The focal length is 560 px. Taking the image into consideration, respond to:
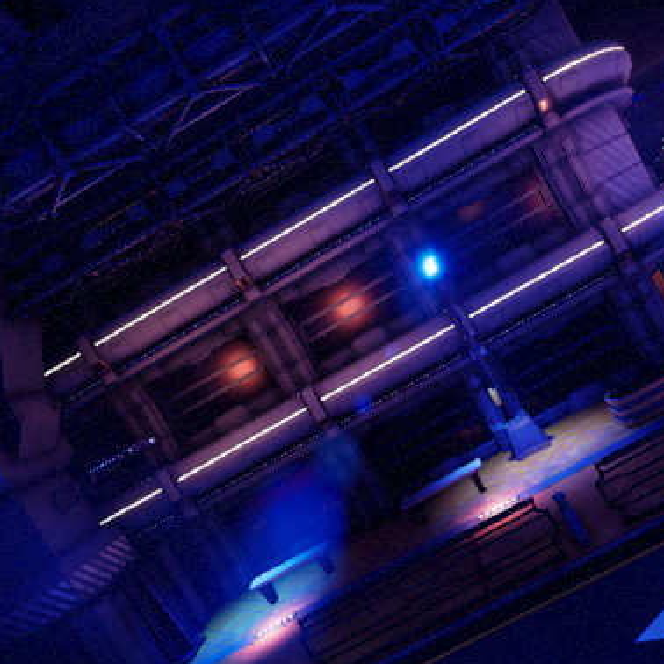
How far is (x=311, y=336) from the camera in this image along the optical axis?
58.4ft

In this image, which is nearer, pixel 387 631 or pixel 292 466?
pixel 387 631

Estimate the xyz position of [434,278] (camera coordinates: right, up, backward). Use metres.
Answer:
(2.96, 1.44, -15.82)

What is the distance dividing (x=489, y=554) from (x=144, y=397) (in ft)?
38.3

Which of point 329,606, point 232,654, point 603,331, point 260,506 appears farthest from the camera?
point 260,506

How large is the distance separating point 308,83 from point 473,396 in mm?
9724

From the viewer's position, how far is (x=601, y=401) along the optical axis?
1619cm

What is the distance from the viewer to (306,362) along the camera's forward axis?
17.4 meters

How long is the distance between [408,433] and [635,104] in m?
21.2

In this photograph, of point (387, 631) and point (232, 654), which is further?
point (232, 654)

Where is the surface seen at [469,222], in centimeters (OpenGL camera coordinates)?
(427, 327, -1714)

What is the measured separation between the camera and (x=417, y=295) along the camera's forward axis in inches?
667

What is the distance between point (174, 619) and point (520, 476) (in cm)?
1013

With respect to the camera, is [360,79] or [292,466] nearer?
[360,79]

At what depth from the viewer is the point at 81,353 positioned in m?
17.3

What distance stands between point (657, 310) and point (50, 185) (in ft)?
51.8

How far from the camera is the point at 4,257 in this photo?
604 inches

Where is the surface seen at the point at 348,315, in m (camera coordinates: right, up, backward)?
(0.59, 0.44, -17.65)

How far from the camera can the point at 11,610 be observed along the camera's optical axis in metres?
14.1

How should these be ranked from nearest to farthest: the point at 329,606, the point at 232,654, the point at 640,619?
the point at 640,619
the point at 329,606
the point at 232,654

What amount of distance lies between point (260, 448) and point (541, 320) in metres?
9.11

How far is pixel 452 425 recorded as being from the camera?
17309mm

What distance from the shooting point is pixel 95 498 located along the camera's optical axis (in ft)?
60.4
